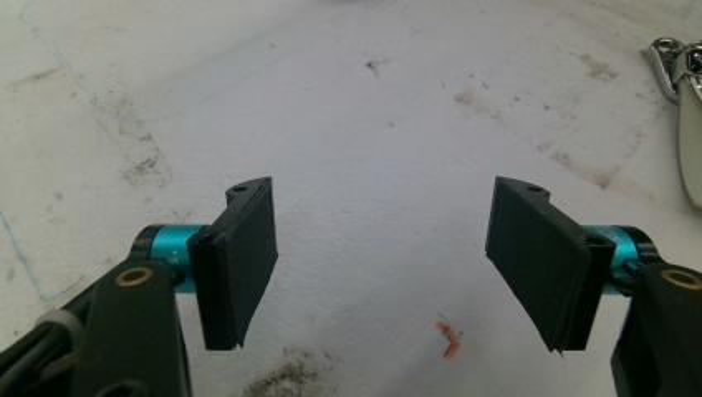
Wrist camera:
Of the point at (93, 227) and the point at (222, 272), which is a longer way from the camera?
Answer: The point at (93, 227)
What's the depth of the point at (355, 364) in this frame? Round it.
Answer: Approximately 11 centimeters
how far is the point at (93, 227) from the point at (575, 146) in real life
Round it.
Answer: Approximately 20 centimeters
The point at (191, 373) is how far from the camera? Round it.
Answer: Approximately 11 centimeters
